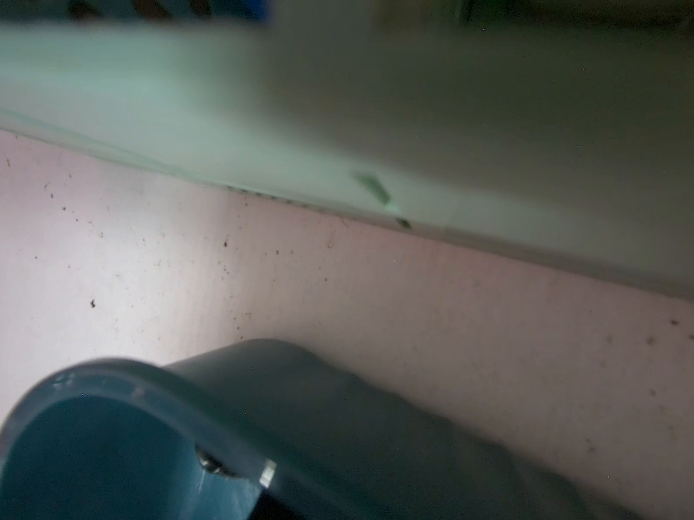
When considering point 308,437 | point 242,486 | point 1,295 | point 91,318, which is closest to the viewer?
point 308,437

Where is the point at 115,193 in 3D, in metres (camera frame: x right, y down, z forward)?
(-0.114, -0.030, 0.138)

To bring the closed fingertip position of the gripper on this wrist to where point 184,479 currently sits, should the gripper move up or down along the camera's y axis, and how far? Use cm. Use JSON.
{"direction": "down", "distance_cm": 3.9}

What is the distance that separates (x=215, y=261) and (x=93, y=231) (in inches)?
3.02

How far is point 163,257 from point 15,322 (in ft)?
0.401

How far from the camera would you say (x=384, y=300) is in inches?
4.07

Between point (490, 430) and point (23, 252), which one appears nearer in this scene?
point (490, 430)

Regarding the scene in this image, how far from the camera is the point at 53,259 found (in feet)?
0.500

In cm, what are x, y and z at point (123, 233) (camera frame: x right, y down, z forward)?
(-10.9, -1.2, 13.7)

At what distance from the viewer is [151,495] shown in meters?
0.116

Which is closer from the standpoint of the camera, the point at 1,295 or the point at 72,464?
the point at 72,464

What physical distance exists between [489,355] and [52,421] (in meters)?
0.120

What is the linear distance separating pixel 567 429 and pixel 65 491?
5.88 inches

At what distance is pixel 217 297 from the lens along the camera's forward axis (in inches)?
4.83

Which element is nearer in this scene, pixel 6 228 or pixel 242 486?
pixel 242 486

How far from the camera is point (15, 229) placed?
16.1cm

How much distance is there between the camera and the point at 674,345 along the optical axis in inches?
3.23

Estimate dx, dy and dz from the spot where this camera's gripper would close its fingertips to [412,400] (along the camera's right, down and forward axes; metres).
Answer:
(0.026, -0.005, 0.006)

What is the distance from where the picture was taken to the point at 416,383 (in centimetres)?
10.1

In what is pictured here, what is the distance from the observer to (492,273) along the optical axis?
3.70 inches

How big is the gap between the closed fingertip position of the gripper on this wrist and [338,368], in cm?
1.8

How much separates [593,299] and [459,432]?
0.178 feet

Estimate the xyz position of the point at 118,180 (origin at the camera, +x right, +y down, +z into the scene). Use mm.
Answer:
(-111, -36, 137)

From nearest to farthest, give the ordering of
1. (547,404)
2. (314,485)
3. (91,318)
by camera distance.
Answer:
1. (314,485)
2. (547,404)
3. (91,318)

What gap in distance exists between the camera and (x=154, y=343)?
5.27 inches

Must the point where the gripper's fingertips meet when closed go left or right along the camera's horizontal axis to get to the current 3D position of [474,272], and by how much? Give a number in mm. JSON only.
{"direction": "right", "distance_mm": 44}
